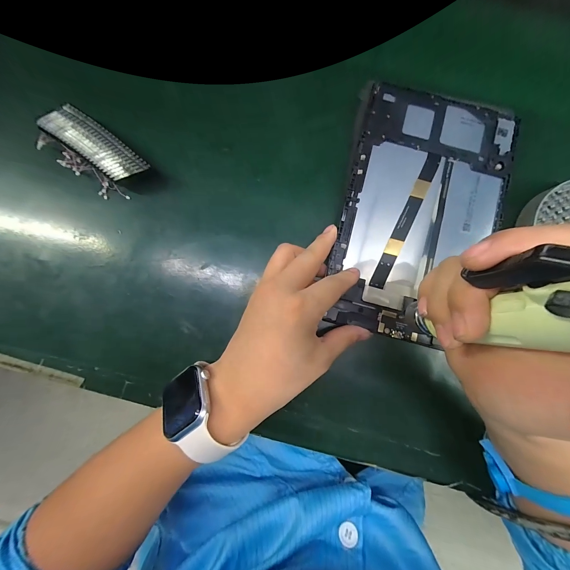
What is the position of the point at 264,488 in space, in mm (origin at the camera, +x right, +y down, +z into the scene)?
(-22, 221, 278)

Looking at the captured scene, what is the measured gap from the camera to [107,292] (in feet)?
0.80

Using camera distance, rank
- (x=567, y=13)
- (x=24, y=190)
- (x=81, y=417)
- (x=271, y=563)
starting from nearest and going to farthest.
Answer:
(x=271, y=563) < (x=24, y=190) < (x=567, y=13) < (x=81, y=417)

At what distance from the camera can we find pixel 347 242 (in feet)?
0.79

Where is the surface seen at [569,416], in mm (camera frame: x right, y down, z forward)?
(119, 55, 107)

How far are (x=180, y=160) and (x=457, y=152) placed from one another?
0.891 ft

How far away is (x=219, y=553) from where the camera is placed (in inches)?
9.34

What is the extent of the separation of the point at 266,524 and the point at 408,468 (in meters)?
0.15

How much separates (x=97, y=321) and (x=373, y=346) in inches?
10.69

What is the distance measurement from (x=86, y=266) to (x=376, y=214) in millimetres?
283

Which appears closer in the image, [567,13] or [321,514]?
[321,514]

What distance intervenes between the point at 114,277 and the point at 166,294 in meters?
0.05

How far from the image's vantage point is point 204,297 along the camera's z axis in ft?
0.82

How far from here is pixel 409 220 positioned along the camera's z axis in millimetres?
245

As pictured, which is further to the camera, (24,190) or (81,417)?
(81,417)

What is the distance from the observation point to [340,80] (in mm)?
268

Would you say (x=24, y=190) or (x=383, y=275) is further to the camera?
(x=24, y=190)

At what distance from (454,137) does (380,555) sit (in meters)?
0.43

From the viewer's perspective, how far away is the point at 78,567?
183 millimetres

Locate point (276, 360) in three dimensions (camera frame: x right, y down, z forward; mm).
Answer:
(-6, 52, 175)

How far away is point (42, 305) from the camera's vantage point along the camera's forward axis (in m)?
0.24

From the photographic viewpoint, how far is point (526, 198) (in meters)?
0.27

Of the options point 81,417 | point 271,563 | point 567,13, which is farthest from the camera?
point 81,417
